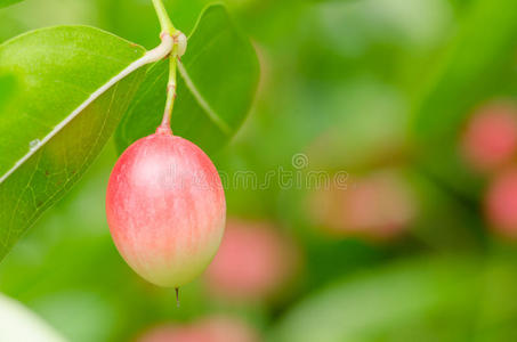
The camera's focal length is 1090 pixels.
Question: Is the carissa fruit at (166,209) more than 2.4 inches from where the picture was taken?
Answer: yes

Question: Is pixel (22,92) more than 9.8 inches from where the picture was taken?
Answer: no

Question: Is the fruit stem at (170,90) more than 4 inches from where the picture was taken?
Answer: yes

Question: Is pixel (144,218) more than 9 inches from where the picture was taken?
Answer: no

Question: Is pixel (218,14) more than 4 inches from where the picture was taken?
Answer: yes

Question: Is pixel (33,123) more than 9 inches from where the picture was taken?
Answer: no

